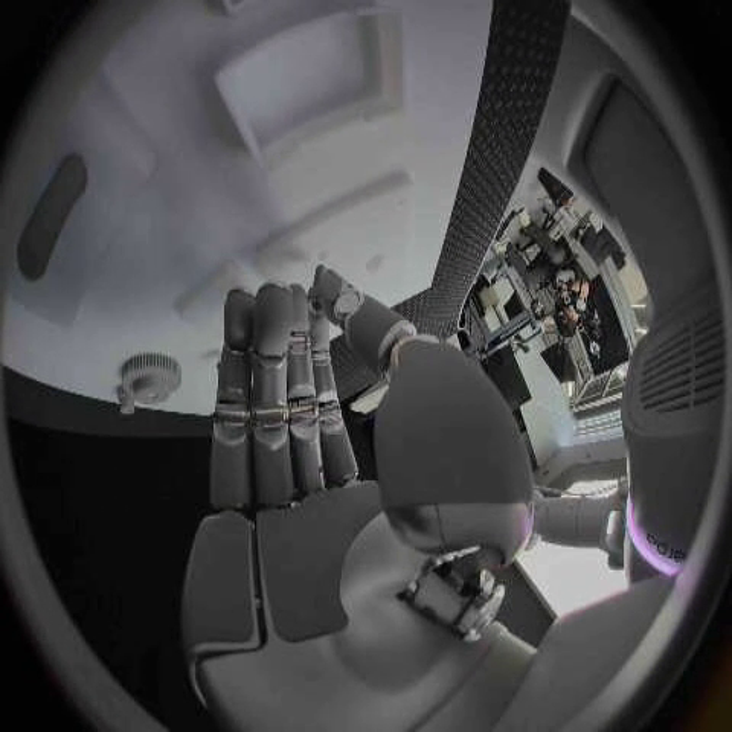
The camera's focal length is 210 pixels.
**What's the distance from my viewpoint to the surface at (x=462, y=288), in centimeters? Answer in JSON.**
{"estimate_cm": 33.0}

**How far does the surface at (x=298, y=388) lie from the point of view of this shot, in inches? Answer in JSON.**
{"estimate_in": 3.8}

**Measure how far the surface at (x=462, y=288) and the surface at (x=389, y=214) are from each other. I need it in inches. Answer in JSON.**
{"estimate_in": 10.3}

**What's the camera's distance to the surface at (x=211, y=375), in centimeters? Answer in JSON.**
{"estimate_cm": 19.7}

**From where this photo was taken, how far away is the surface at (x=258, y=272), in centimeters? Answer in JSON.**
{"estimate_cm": 12.6}

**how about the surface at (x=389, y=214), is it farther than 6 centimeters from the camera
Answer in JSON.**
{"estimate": true}

